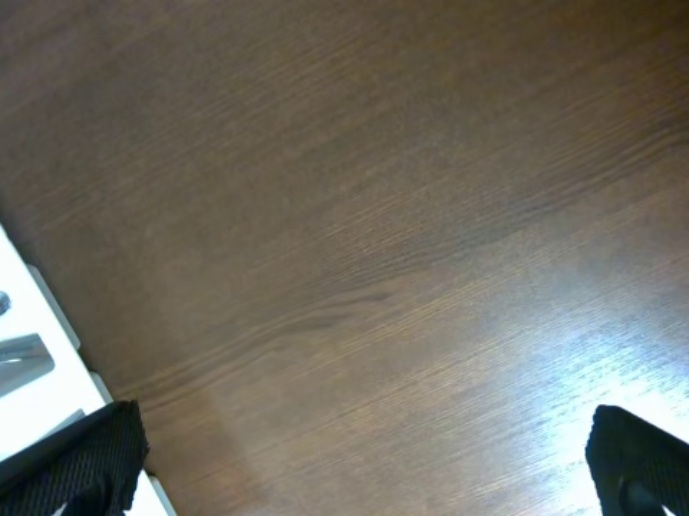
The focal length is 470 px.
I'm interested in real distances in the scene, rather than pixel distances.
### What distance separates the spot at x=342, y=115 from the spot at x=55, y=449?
About 0.333 m.

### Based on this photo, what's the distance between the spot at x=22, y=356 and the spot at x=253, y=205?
About 0.220 m.

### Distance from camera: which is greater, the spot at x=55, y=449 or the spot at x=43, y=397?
The spot at x=43, y=397.

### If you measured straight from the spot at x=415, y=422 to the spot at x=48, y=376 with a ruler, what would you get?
About 0.291 m.

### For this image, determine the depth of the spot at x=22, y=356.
About 0.379 m.

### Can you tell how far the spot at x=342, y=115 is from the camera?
About 0.370 m.

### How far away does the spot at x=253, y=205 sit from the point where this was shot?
About 0.381 m.

